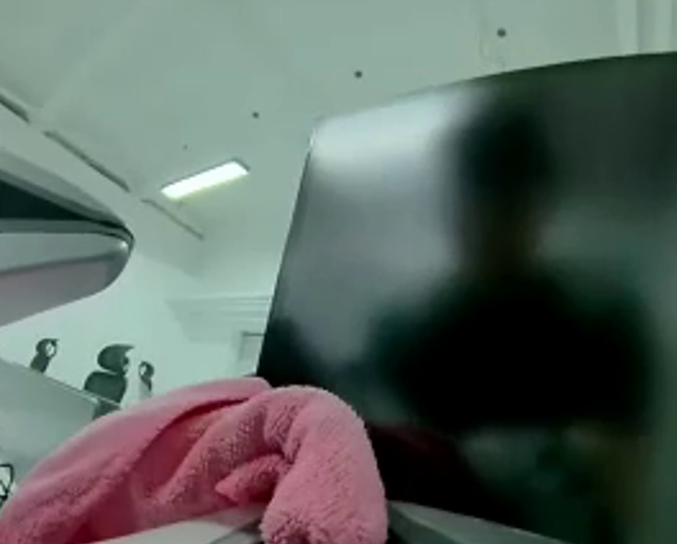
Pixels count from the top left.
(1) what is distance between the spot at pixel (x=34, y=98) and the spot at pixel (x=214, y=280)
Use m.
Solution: 2.92m.
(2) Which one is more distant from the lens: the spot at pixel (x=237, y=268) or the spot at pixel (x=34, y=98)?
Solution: The spot at pixel (x=237, y=268).
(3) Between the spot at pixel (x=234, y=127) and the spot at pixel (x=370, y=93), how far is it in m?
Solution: 1.31m.
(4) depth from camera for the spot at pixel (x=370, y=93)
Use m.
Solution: 2.81m.
